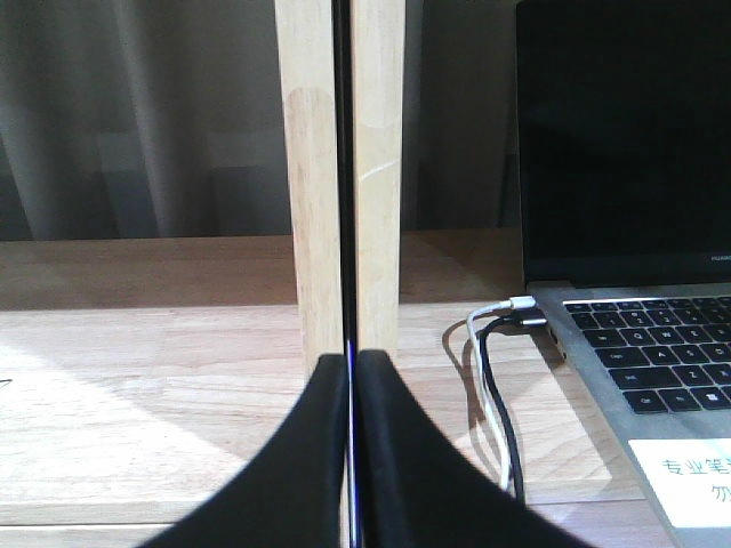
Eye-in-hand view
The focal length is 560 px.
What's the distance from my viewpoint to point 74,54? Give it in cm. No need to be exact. 57 cm.
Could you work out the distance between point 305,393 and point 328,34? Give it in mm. Around 115 mm, point to point.
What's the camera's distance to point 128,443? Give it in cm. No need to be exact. Roughly 31 cm.
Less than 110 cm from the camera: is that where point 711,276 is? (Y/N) Y
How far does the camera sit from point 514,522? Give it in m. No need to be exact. 0.06 m or so.
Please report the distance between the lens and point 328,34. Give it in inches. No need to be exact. 7 in.
